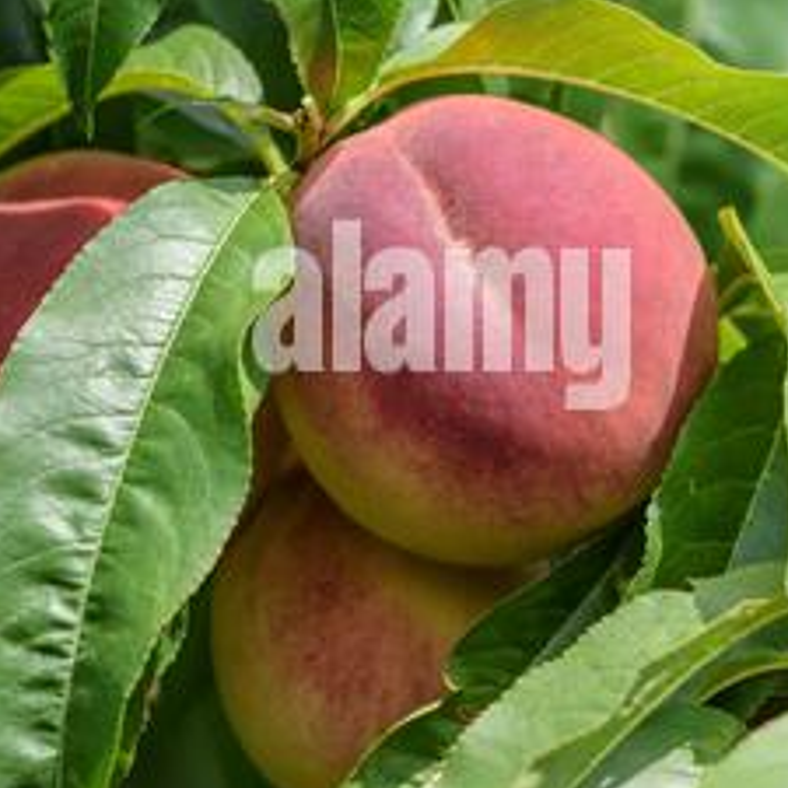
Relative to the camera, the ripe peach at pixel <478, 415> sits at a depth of 750 millimeters.
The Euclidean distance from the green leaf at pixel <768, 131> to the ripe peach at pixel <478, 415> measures 64 millimeters.
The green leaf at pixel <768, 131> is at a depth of 767 millimeters.
